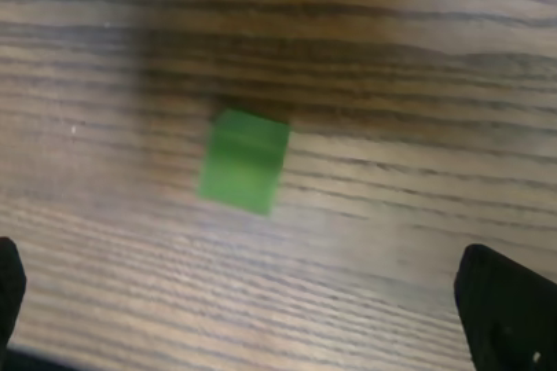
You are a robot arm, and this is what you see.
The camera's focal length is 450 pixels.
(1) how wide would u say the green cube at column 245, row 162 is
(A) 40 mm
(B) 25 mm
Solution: (B)
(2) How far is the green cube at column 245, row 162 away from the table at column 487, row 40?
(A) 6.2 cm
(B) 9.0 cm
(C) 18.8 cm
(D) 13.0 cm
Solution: (B)
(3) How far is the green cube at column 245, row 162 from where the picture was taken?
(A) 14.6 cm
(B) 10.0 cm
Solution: (A)
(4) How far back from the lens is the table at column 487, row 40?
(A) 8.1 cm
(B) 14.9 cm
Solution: (B)
